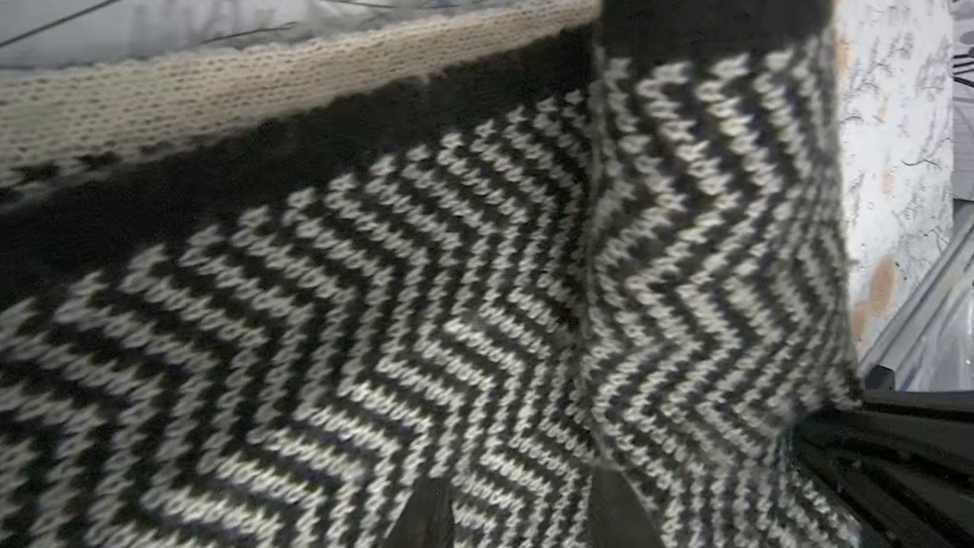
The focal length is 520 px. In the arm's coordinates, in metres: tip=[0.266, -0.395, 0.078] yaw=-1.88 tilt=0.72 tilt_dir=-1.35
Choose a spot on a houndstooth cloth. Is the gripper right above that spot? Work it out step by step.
Houndstooth cloth: pixel (115, 407)
Going straight down, the gripper lands at: (406, 395)
Offset right in the picture ≈ -0.058 m
Offset up in the picture ≈ 0.013 m (measured in the arm's xy plane; from this camera angle, the point appears below the landing spot)
Picture right, in the arm's axes = (cos(yaw), sin(yaw)) = (cos(-1.88), sin(-1.88)) = (-0.304, -0.953)
Picture up, in the arm's axes = (-sin(yaw), cos(yaw)) = (0.953, -0.304)
Move = offset right × picture right + offset up × picture up = -0.058 × (-0.304, -0.953) + 0.013 × (0.953, -0.304) = (0.030, 0.051) m
New position = tip + move = (0.266, -0.395) + (0.030, 0.051) = (0.296, -0.344) m
Length of the move = √(0.030² + 0.051²) = 0.059 m
Lined up (within 0.02 m)? 0.059 ≥ 0.02, so no
